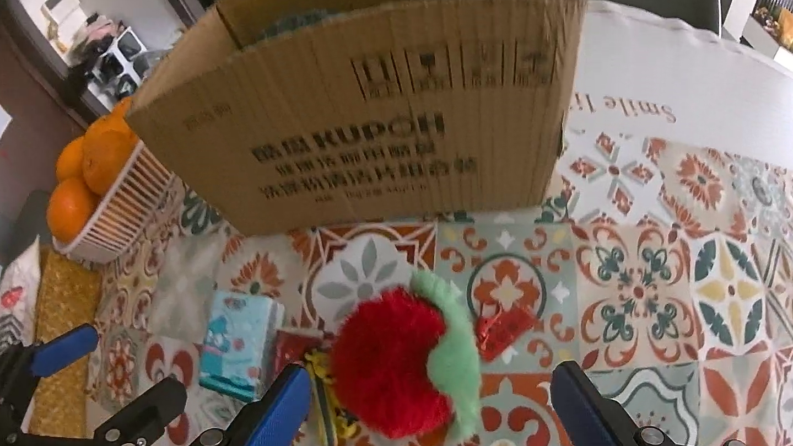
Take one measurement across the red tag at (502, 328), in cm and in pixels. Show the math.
Real span ≈ 2.1 cm
Edges: (492, 317), (514, 342)
Span in pixels = sqrt((514 - 492)^2 + (342 - 317)^2) = 33 px
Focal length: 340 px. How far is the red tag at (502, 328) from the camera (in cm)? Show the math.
Depth = focal length * real span / span in pixels = 340 * 2.1 / 33 = 21.6 cm
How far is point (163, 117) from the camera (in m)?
0.117
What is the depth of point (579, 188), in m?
0.227
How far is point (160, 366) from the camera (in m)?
0.226
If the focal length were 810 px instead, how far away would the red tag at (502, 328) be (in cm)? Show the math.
Depth = focal length * real span / span in pixels = 810 * 2.1 / 33 = 51.5 cm
